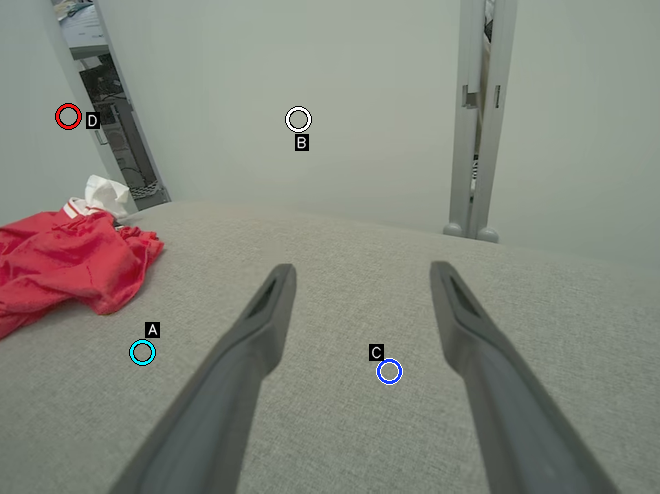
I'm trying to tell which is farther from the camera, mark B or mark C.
mark B
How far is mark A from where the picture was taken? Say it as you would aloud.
two hundred eighty-four millimetres
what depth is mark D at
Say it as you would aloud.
seven hundred seventy-four millimetres
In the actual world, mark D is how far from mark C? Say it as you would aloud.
nine hundred fifteen millimetres
